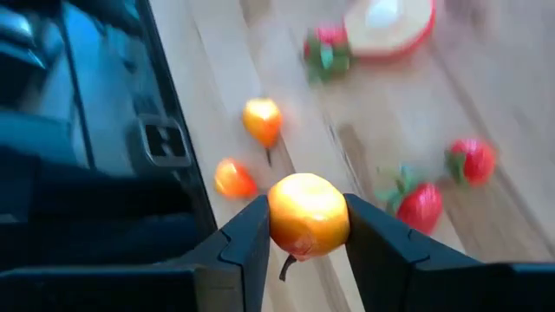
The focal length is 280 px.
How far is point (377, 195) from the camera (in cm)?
20.0
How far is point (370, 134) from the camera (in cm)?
20.5
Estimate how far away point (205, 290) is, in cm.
3.8
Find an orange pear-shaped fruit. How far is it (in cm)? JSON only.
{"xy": [236, 185], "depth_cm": 22.7}
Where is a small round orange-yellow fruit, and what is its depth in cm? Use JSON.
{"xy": [309, 213], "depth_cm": 8.8}
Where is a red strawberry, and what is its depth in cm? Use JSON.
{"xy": [469, 154], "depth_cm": 16.1}
